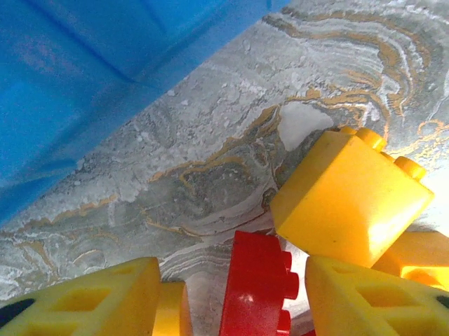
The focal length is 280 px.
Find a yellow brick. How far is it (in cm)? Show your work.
Position in the image: (348, 201)
Edge pixels: (310, 253), (386, 155)
Apparent span = √((386 − 310)² + (253 − 155)²) = 124 px
True span ≈ 3.9 cm
Distance = focal length × true span ÷ apparent span = 280 × 3.9 ÷ 124 = 8.8 cm
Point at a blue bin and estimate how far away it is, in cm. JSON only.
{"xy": [85, 63], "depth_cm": 5.3}
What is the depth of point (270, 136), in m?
0.11
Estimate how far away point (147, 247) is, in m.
0.13
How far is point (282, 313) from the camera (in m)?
0.10
